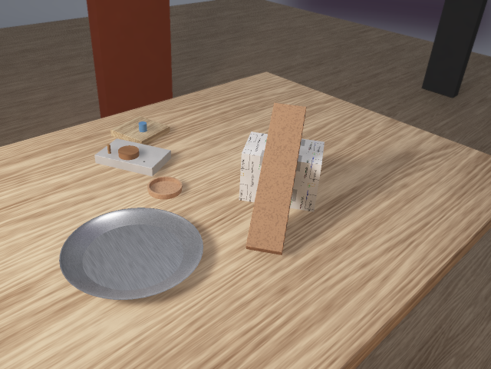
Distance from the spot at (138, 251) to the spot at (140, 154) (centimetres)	22.9
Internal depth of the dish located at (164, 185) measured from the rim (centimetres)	0.7
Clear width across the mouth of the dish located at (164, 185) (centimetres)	4.6
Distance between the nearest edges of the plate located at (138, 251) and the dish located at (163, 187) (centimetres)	4.1
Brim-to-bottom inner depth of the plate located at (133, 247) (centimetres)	1.0
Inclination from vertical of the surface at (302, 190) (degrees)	0
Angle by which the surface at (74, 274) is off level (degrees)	23
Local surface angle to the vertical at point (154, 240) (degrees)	90
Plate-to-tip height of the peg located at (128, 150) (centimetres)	0.9
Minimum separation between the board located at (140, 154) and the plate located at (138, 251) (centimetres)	10.4
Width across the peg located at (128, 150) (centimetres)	3.3
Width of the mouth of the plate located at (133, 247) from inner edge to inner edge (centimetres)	16.8
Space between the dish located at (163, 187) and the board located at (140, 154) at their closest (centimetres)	2.0
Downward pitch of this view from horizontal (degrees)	32
